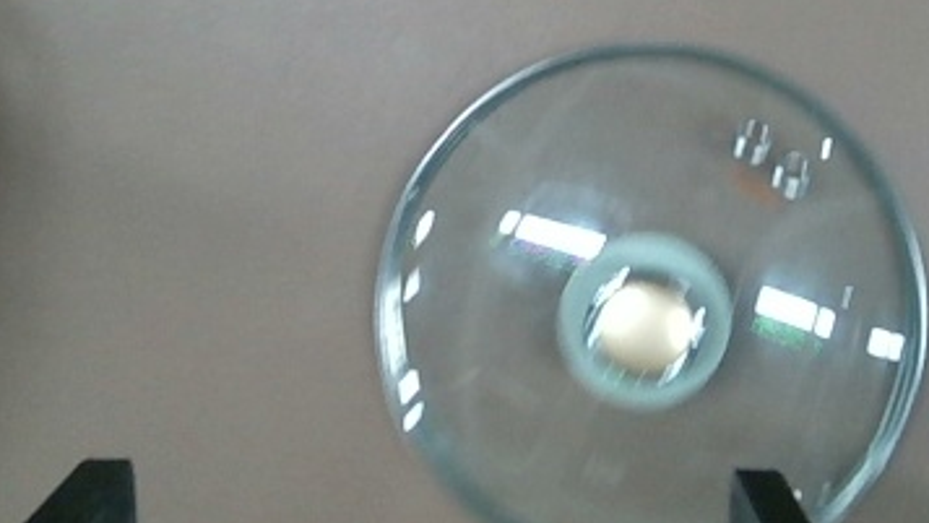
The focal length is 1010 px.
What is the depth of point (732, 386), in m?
0.442
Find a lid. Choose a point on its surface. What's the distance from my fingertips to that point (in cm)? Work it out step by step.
Where the fingertips would meet: at (434, 522), depth ≈ 16.4 cm
Lid: at (654, 287), depth ≈ 42.2 cm
Forward = object depth − fingertip depth = 42.2 − 16.4 = 25.8 cm
Right of the fingertips ≈ 7.6 cm
Down from the fingertips ≈ -0.1 cm
Distance = √(forward² + right² + down²) = √(25.8² + 7.6² + (-0.1)²) = 26.9 cm
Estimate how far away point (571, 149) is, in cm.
45.5
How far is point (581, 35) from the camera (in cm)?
45.7
